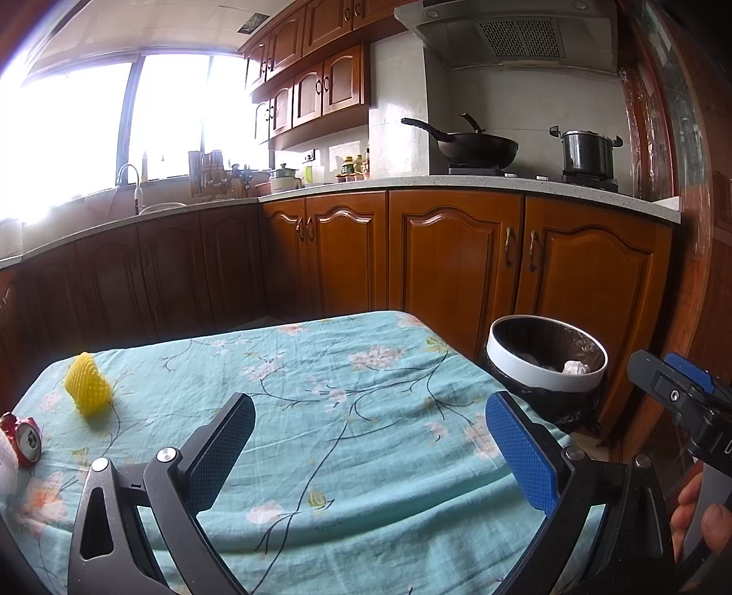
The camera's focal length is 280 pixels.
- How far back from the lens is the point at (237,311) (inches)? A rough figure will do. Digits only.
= 59
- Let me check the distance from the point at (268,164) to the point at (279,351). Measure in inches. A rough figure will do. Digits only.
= 85
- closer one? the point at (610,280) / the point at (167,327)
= point at (610,280)
